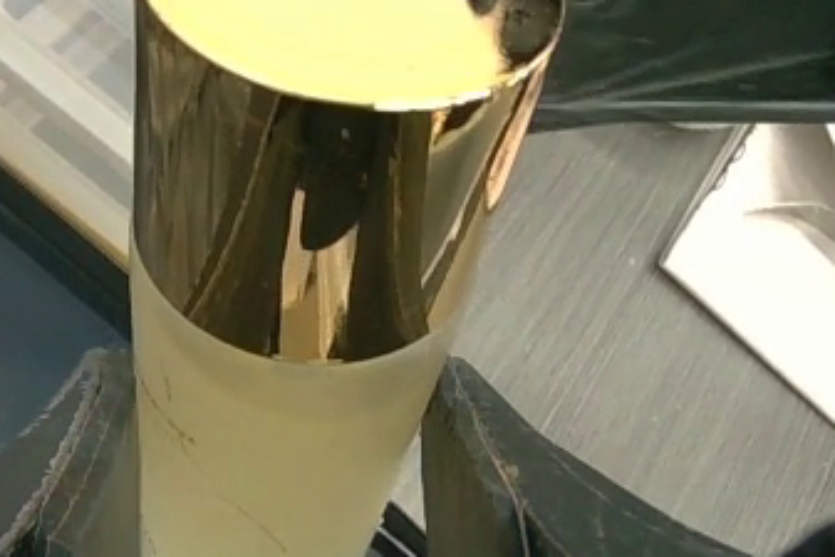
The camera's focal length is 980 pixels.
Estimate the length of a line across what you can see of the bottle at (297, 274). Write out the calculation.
Actual size: about 4.2 cm
Edges: (132, 273), (471, 276)
Size in pixels = sqrt((471 - 132)^2 + (276 - 273)^2) = 339 px
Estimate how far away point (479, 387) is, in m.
0.13
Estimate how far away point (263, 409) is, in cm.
12.3
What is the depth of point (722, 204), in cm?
58.6
